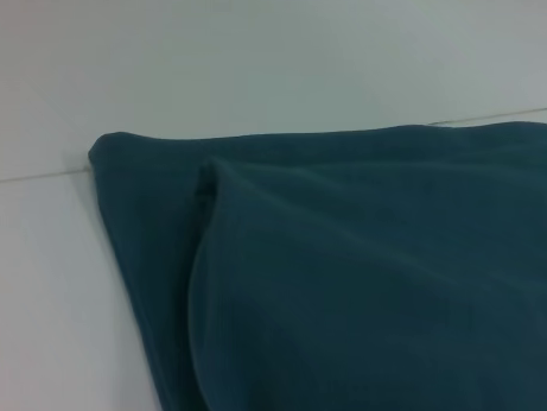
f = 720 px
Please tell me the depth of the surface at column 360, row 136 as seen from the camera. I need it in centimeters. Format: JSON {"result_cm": 39.5}
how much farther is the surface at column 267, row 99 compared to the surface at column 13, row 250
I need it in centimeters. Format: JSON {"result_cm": 13.0}
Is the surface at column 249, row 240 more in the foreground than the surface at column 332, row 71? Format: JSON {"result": true}
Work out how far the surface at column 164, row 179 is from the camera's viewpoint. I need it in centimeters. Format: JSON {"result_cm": 33.2}
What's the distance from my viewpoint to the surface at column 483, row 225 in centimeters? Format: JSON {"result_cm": 34.5}
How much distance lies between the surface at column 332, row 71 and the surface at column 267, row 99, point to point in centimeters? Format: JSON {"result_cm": 6.2}
